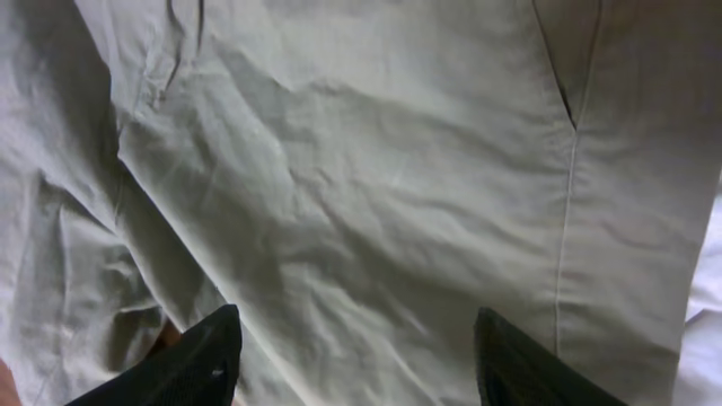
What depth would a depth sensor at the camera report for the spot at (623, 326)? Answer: 169mm
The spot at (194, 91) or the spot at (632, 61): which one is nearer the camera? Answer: the spot at (632, 61)
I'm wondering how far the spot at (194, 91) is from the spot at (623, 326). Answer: 270mm
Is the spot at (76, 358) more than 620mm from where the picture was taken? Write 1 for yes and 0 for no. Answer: 0
